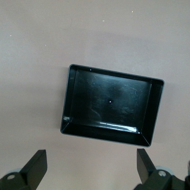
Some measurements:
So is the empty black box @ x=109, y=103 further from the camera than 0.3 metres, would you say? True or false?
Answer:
True.
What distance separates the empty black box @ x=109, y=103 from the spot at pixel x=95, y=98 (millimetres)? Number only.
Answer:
60
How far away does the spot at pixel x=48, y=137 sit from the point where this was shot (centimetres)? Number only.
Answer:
63.7
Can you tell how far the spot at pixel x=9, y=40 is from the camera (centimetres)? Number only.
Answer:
60.0
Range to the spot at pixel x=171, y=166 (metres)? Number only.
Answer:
0.624
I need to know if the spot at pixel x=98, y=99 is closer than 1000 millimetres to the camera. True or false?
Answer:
True.
